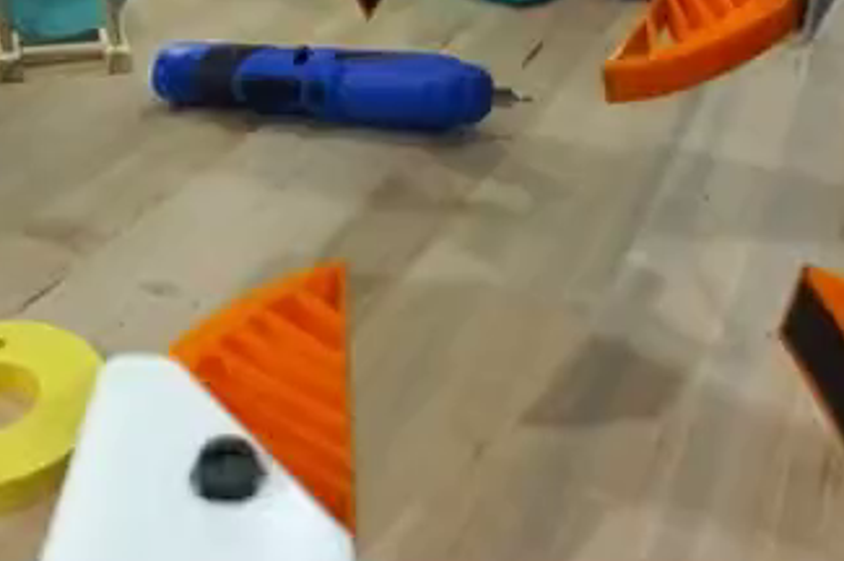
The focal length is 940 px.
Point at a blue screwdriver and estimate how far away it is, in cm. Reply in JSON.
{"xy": [422, 92], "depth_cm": 55.3}
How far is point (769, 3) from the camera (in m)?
0.270
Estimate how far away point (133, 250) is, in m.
0.467
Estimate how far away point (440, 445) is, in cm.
37.6
